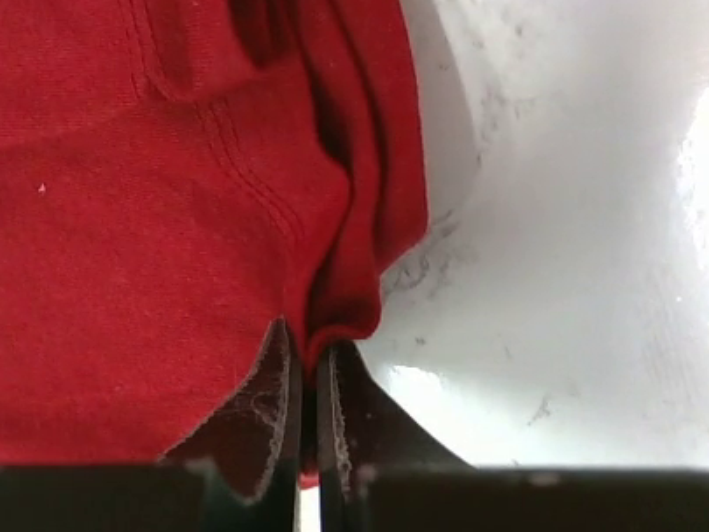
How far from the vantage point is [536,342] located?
0.453ft

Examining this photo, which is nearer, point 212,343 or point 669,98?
point 669,98

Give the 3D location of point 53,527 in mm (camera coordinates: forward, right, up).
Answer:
(32, -14, -12)

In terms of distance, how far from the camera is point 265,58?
12.5cm

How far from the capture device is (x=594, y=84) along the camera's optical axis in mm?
118

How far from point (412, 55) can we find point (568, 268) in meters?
0.049

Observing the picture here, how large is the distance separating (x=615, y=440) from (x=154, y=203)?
0.108 metres

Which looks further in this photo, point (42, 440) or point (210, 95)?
point (42, 440)

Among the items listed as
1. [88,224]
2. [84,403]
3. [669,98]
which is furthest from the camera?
[84,403]

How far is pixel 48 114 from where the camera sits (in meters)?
0.141

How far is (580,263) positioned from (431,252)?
2.8 centimetres

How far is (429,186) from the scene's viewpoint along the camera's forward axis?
0.134 meters

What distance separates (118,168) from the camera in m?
0.149

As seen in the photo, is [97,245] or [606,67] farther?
[97,245]

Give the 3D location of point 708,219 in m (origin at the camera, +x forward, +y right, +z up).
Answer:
(0.120, 0.061, 0.008)

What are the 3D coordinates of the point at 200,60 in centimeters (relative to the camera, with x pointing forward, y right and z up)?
(12.5, -2.9, 3.8)

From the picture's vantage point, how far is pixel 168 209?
0.148 meters

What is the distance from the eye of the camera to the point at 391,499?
33 millimetres

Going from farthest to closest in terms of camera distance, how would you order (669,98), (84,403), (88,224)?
1. (84,403)
2. (88,224)
3. (669,98)

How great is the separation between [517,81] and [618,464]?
8.0 cm

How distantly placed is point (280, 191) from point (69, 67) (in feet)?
0.164

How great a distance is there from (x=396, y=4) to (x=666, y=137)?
5.2cm

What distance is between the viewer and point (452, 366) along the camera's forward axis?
0.146 m
